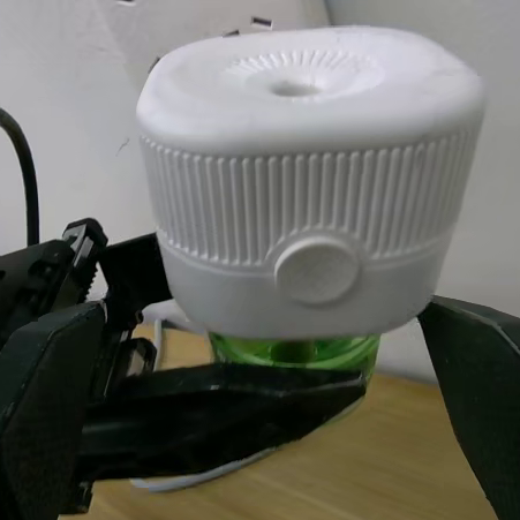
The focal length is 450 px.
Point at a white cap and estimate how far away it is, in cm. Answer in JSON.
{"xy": [310, 153], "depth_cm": 6.1}
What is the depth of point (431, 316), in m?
0.09
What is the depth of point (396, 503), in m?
0.26
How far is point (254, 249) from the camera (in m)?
0.07
